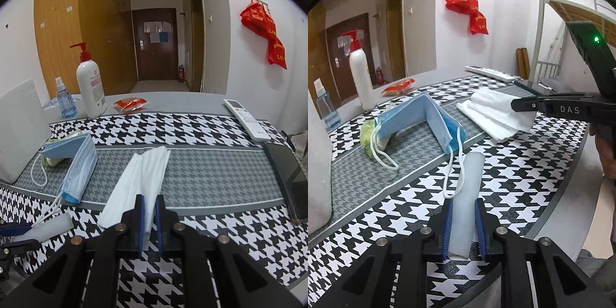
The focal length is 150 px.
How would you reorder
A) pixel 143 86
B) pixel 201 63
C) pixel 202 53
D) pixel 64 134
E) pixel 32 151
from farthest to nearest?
pixel 143 86, pixel 201 63, pixel 202 53, pixel 64 134, pixel 32 151

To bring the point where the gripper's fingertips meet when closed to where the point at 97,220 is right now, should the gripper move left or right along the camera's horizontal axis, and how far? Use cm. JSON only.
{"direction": "left", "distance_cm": 6.2}

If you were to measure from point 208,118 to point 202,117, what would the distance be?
0.049ft

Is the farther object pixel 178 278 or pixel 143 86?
pixel 143 86

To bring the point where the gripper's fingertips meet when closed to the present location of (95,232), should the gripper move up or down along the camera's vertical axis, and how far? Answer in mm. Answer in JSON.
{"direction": "down", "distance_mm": 43}

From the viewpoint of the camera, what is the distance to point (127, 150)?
0.778 feet

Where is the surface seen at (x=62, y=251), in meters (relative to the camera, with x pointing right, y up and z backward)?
(-0.045, -0.048, -0.049)

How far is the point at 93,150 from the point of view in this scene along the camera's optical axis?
198mm

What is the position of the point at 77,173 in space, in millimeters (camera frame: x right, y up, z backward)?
(-95, -24, -161)

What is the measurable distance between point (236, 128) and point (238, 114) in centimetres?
4.1

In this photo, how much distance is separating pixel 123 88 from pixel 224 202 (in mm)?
2550

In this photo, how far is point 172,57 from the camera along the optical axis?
3.031 m

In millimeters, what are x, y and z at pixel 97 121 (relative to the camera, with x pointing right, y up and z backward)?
(-137, 80, -327)

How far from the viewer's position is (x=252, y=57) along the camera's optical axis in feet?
2.656

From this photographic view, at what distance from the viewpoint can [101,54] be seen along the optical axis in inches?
52.62

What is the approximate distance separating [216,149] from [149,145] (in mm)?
113

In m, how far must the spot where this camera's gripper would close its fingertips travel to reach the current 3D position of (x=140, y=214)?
0.039

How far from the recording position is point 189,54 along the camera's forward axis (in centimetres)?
240.6

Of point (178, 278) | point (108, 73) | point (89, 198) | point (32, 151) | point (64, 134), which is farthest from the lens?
point (108, 73)

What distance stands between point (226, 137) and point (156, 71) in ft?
12.122

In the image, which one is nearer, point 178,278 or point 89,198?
point 178,278

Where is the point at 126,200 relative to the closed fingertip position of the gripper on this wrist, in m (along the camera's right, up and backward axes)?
(-0.027, -0.009, -0.029)

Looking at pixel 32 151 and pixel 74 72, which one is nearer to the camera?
pixel 32 151

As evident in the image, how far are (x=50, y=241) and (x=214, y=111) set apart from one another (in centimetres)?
41.6

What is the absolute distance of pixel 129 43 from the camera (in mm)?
2411

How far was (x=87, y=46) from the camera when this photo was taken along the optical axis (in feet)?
3.364

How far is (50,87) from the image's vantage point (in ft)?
3.976
